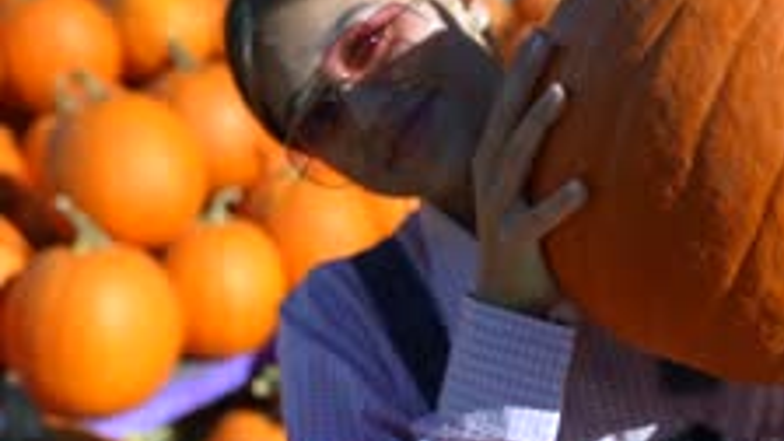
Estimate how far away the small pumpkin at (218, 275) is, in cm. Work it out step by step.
Opposite edges: (214, 195), (256, 350)
True size ~ 36.8 cm
Apparent size = sqrt((256 - 214)**2 + (350 - 195)**2) = 161 px
Focal length ~ 1270 px
Distance from the camera = focal length * true size / apparent size = 1270 * 36.8 / 161 = 290.3 cm
